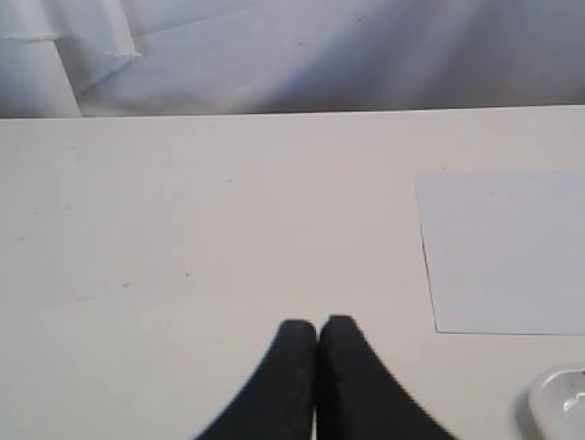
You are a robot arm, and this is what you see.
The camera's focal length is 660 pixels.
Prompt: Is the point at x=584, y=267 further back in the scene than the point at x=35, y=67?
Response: no

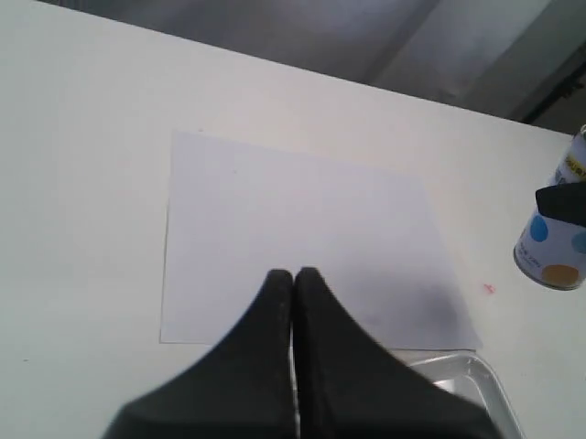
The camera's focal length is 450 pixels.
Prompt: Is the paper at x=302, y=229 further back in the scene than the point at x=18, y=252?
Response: yes

